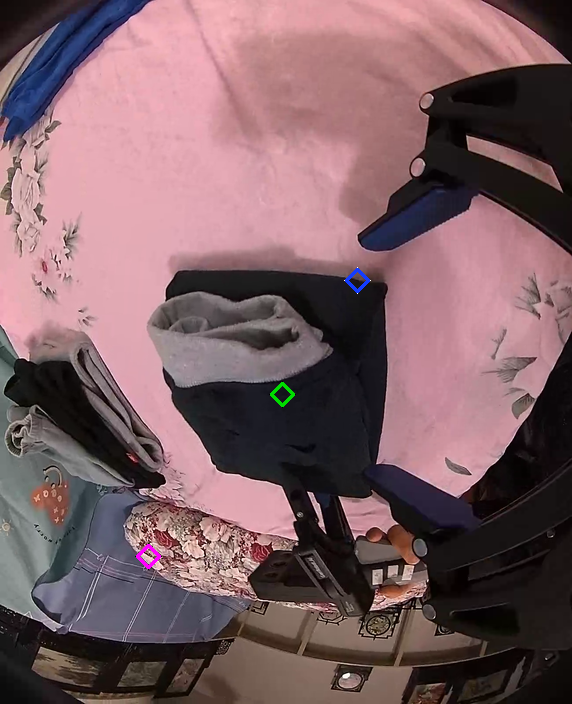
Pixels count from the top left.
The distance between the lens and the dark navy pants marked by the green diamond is one hundred forty-eight millimetres.
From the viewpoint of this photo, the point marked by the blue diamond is one hundred fifty millimetres away.
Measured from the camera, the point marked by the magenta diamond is five hundred fifty-two millimetres away.
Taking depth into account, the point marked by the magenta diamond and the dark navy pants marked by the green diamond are eight hundred seven millimetres apart.
